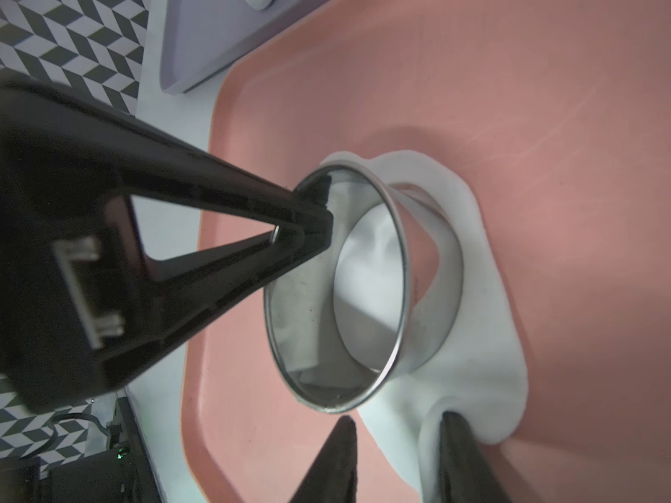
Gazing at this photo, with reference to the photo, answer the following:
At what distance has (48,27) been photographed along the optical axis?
45.0 cm

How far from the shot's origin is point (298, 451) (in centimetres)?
14.3

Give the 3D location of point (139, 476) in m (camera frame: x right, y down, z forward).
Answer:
(-0.199, 0.217, 0.313)

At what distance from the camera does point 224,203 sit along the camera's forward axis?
8.7cm

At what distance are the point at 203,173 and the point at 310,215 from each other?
3.5 centimetres

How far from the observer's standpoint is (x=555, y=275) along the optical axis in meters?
0.071

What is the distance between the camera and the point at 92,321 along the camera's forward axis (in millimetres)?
75

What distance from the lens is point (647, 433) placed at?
5.5cm

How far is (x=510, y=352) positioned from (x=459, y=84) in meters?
0.085

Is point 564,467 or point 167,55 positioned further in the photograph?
point 167,55

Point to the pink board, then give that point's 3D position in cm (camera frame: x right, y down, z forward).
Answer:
(610,218), at (7.0, -0.8, 6.3)

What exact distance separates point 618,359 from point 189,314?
119mm

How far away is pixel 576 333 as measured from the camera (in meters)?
0.066

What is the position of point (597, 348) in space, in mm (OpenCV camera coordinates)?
(68, 23, 63)

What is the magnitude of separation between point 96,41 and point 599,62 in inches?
24.71

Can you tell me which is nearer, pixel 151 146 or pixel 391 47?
pixel 151 146

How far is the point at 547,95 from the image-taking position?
0.247 feet

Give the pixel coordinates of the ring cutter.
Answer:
(437, 304)

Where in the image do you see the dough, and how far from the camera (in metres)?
(493, 304), 0.081 metres
